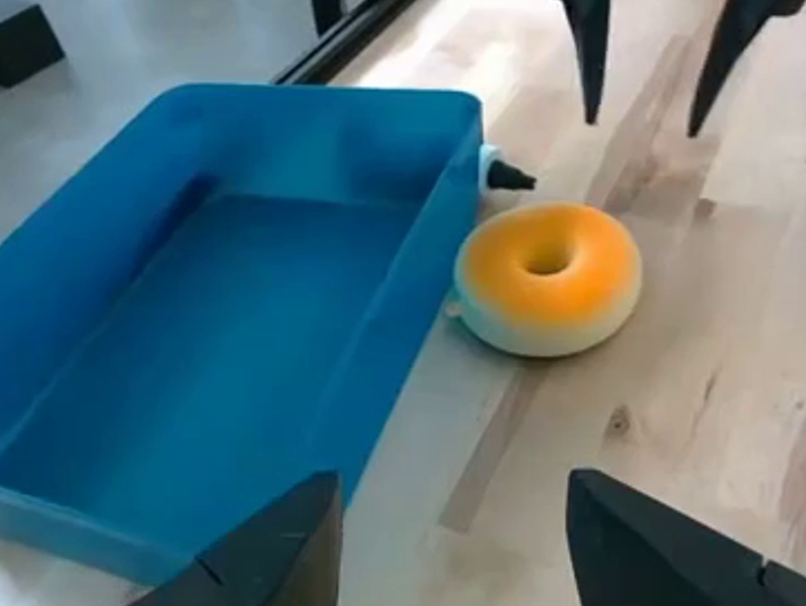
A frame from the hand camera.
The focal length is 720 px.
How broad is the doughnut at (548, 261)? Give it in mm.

77 millimetres

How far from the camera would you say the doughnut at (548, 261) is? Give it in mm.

321 millimetres

